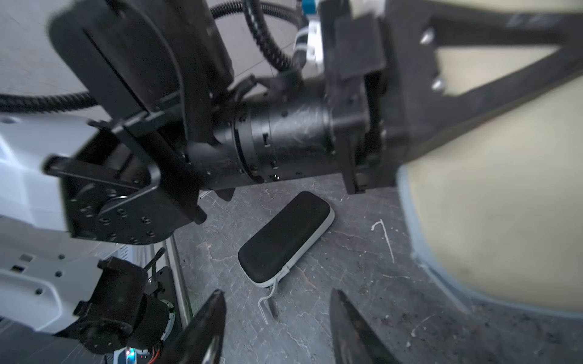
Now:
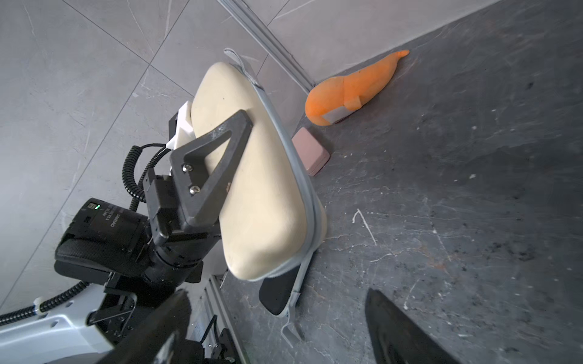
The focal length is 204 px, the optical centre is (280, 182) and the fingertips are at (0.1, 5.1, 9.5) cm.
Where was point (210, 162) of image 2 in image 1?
[451, 63]
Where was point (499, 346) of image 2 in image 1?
out of view
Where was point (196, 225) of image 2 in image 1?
[413, 143]
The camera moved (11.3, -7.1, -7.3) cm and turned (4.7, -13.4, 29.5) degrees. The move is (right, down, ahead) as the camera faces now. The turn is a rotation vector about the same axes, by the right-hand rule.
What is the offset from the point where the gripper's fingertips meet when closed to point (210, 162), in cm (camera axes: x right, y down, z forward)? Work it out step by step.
Same point in image 1: (451, 63)
Lens distortion: small
Corrected for the turn = (451, 63) rotated by (-4.7, 13.4, -29.5) degrees = (435, -27)
Disparity in x = 435 − 210 = 225 px
Pixels from centre = 435 − 280 = 155 px
Depth = (focal length × move right − pixels from centre × move ahead) ÷ disparity = (204 × 11.3 − 155 × (-7.3)) ÷ 225 = (2305.2 − (-1131.5)) ÷ 225 = 3436.7 ÷ 225 = 15.3 cm
Right of the camera = (x − centre x) × depth ÷ focal length = (210 − 280) × 15.3 ÷ 204 = -5.2 cm
Down from the camera = (y − centre y) × depth ÷ focal length = (162 − 182) × 15.3 ÷ 204 = -1.5 cm
Offset = (right, down, depth) − fingertips = (-5.2, -1.5, 15.3) − (0.1, 5.1, 9.5) = (-5.3, -6.6, 5.8) cm
Between the fingers? no
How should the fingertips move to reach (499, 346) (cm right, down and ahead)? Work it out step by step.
Same point in image 1: out of view, so can't triangulate
Depth ≈ 18.5 cm
Right of the camera ≈ 19.9 cm
Down from the camera ≈ 13.8 cm
Offset = (right, down, depth) − fingertips = (19.9, 13.8, 18.5) − (0.1, 5.1, 9.5) = (19.8, 8.7, 9.0) cm
Between the fingers? no
